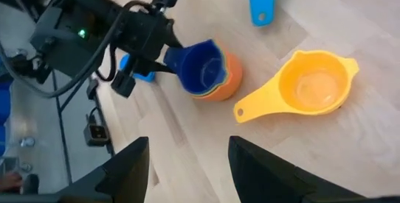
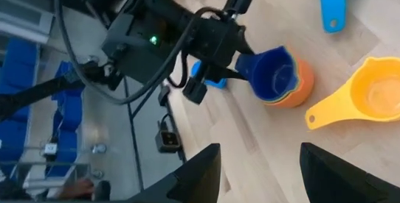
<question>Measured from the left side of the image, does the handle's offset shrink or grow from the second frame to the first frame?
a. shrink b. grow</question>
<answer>a</answer>
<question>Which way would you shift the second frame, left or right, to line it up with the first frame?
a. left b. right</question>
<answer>a</answer>
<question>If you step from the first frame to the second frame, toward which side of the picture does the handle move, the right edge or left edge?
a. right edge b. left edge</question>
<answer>a</answer>
